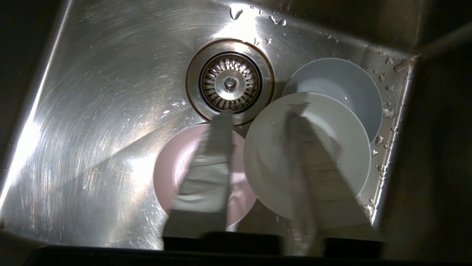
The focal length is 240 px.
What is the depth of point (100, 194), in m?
0.290
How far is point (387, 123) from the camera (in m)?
0.300
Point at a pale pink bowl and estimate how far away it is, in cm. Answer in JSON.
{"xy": [166, 174], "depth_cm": 28.9}
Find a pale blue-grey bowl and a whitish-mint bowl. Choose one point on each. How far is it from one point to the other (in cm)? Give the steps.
Pale blue-grey bowl: at (339, 79), depth ≈ 29.8 cm
Whitish-mint bowl: at (269, 162), depth ≈ 22.8 cm
Offset in the image plane ≈ 13.7 cm
Depth offset = 29.8 - 22.8 = 7.0 cm
Straight-line distance = √(offset in the image plane² + depth offset²) = √(13.7² + 7.0²) = 15.4 cm
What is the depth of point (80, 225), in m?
0.287
